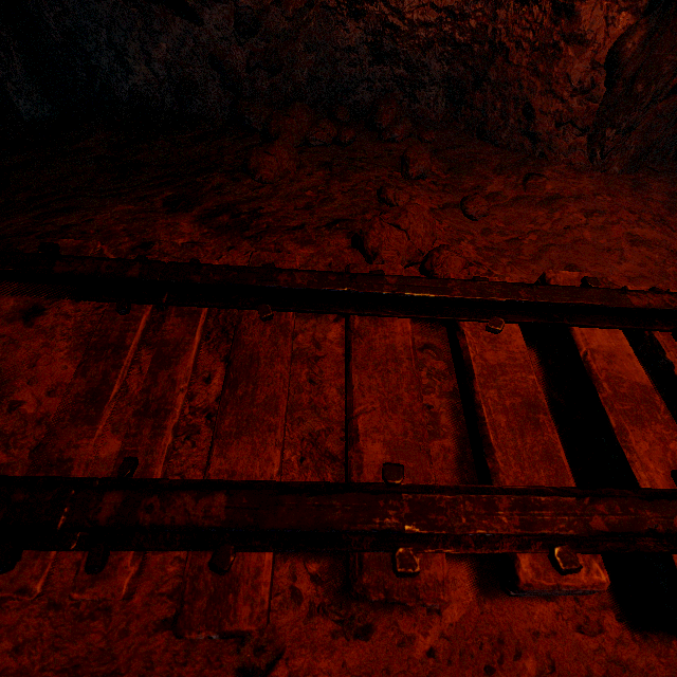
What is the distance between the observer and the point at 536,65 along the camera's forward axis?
2162mm

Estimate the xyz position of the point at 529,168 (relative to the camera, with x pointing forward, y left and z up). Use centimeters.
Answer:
(226, -127, 113)

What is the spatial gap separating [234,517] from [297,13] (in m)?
2.85

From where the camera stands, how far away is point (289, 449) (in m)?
1.01

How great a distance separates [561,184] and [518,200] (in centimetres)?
31

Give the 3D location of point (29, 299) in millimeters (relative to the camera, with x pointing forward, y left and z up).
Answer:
(1131, 1034, 129)

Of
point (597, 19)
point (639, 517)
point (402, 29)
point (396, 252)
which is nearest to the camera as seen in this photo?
point (639, 517)

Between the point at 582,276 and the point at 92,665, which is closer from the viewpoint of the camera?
the point at 92,665

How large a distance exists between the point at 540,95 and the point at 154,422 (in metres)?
2.89

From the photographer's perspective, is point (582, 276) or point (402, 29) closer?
point (582, 276)

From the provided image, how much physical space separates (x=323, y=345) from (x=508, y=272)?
1.08 m

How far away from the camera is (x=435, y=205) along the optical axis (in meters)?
1.96

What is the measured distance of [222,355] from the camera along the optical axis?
3.74 ft

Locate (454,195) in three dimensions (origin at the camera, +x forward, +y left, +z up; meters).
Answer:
(2.14, -0.73, 0.91)

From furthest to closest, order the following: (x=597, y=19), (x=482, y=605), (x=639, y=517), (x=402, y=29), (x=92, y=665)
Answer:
(x=402, y=29) → (x=597, y=19) → (x=482, y=605) → (x=639, y=517) → (x=92, y=665)

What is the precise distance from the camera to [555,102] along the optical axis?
85.8 inches

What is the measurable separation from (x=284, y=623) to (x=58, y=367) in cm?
97

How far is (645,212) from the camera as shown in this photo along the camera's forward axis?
209 cm

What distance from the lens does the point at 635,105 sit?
6.54 feet

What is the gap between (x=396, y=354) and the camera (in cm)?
114

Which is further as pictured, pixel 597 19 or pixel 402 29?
pixel 402 29

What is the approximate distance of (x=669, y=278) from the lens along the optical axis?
1.84 m

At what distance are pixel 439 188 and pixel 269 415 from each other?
1.84 m
